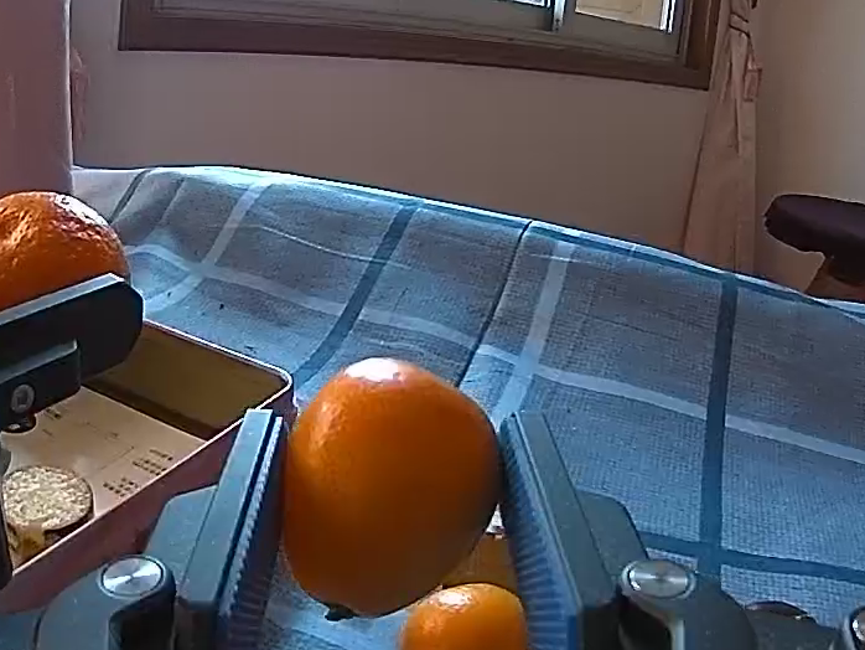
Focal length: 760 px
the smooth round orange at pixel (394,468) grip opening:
1.2 inches
